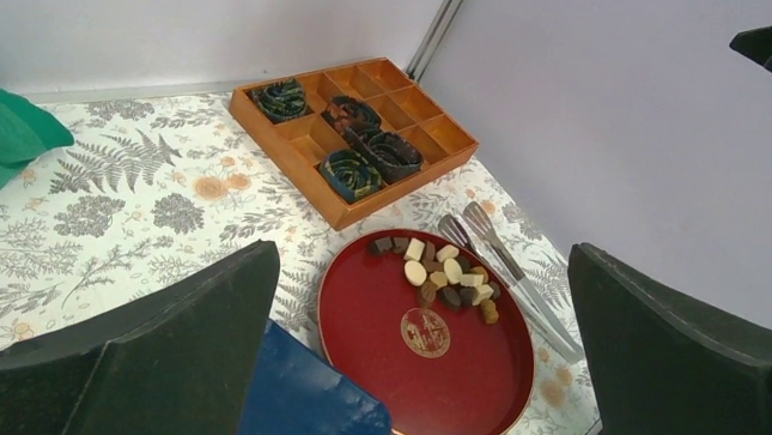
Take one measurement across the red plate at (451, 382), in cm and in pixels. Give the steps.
Real size: about 30.3 cm
Opposite edges: (347, 246), (510, 427)
Apparent size = sqrt((510 - 347)^2 + (427 - 246)^2) = 244 px
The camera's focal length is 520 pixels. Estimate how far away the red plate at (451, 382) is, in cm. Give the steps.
Distance from the camera = focal length * real size / apparent size = 520 * 30.3 / 244 = 64.6 cm
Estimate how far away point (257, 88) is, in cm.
76.3
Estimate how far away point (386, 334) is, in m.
0.636
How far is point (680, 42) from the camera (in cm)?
78.7
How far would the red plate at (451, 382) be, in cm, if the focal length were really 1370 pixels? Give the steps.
Distance from the camera = focal length * real size / apparent size = 1370 * 30.3 / 244 = 170.1 cm
